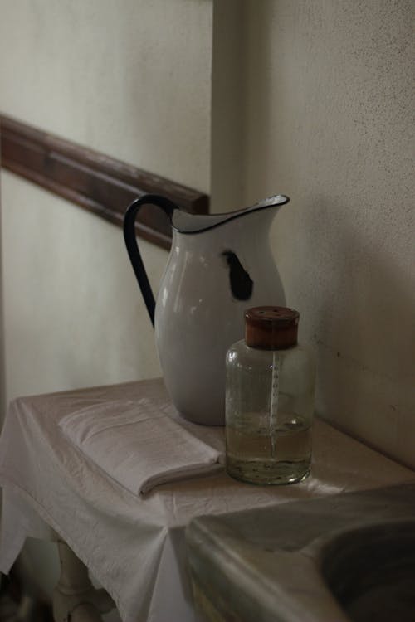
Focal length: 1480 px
Along its longest axis, the black pitcher handle measures 0.2 meters.
The actual length of the glass bottle is close to 0.2 meters.
The width of the glass bottle is 0.1 meters.
The true width of the white ceramic pitcher is 0.2 meters.
The z-distance from the camera to the folded white cloth is 2.0 meters.
The camera is separated from the white ceramic pitcher by 2.1 meters.
